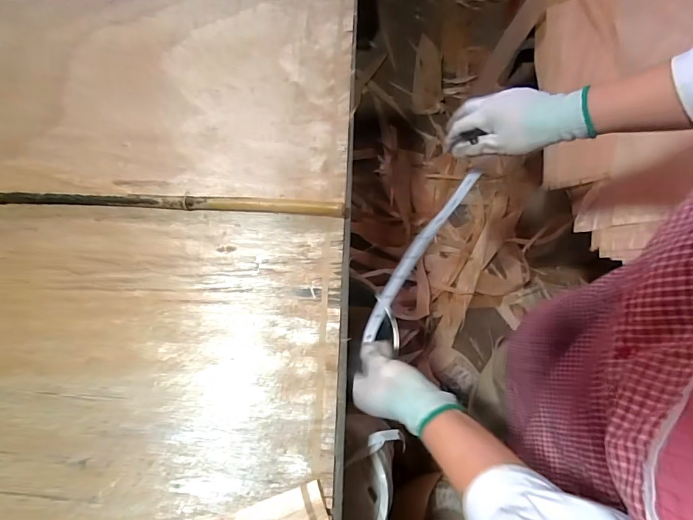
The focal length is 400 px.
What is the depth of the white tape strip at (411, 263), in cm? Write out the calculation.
Opposite edges: (474, 169), (362, 343)
Real span ≈ 29.1 cm
Span in the image = √((474 − 362)² + (343 − 169)²) = 207 px
Distance from the camera = focal length × real span / span in the image = 400 × 29.1 / 207 = 56.2 cm
